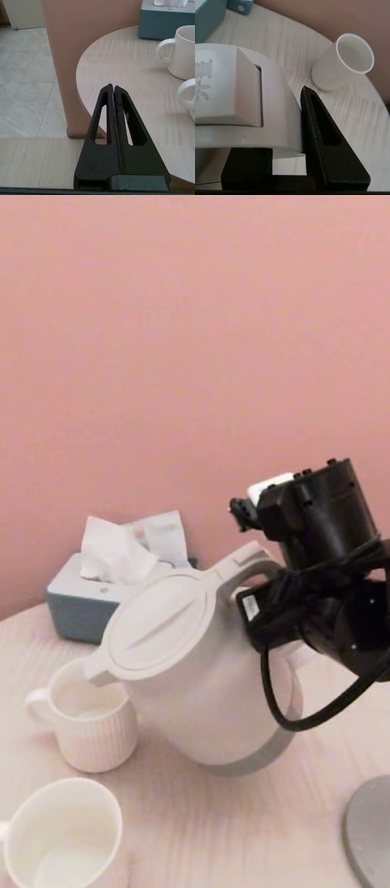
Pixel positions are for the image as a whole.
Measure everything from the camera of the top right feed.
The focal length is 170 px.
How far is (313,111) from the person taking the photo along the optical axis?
91 mm

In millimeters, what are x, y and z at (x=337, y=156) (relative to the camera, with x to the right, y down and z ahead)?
(18, 24, 74)

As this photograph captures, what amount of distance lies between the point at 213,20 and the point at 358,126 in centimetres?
35.4

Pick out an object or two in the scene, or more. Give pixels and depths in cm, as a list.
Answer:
- small plain white cup [342, 64]: 28.9 cm

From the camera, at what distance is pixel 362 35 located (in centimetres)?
45.2

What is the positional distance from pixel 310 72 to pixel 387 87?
0.396 meters

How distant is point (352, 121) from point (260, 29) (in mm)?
279

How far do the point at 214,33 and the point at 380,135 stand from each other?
407 millimetres

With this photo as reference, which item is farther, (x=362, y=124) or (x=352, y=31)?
(x=352, y=31)

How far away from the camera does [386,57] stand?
51.1cm

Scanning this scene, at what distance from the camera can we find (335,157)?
0.073 metres

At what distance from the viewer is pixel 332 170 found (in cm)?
6.8

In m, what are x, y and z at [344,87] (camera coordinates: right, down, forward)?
(0.115, -0.021, 0.407)

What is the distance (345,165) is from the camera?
0.232 feet

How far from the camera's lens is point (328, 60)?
12.50 inches

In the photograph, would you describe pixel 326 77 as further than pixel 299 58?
No

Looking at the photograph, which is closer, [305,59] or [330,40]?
[305,59]

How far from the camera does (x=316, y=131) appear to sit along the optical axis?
8.2cm
